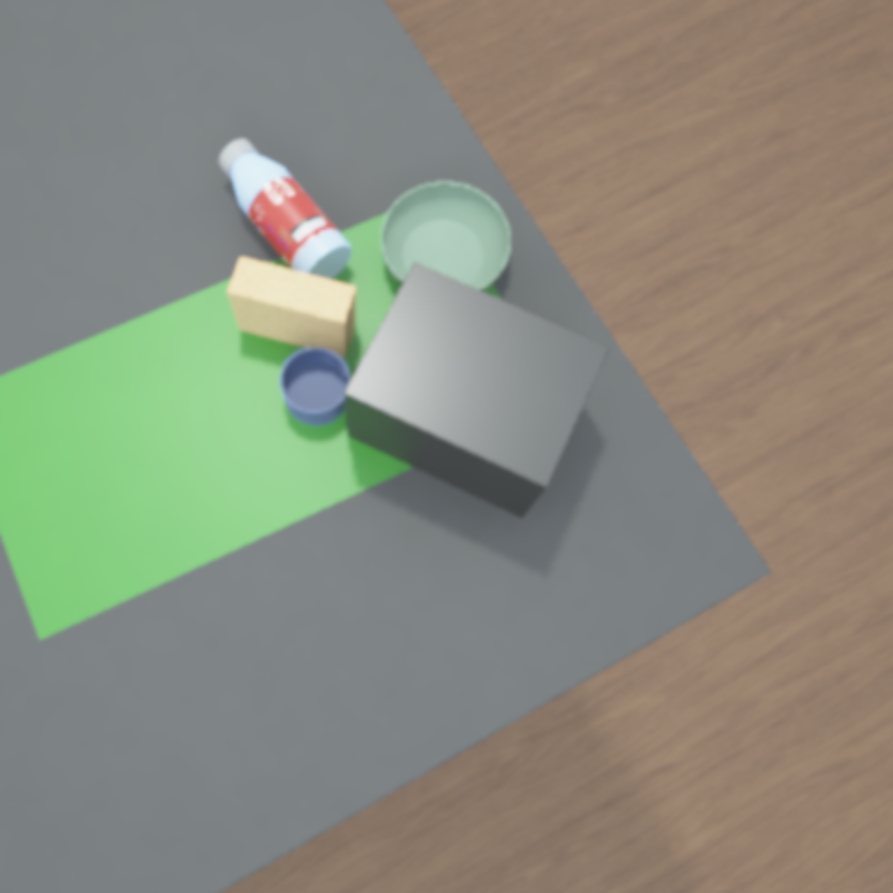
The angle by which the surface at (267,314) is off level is 89°.
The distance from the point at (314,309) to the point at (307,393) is 72 millimeters.
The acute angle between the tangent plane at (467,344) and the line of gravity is 90°.
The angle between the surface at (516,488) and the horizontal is 90°.
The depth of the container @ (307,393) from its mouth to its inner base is 23 millimeters.
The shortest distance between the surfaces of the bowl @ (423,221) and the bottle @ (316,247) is 24 millimeters.
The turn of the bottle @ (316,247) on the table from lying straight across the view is 51°.
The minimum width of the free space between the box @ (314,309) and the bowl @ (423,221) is 43 millimeters.
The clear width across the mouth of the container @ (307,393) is 50 millimeters.
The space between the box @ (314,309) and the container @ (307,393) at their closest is 10 millimeters.
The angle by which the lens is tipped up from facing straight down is 18°.
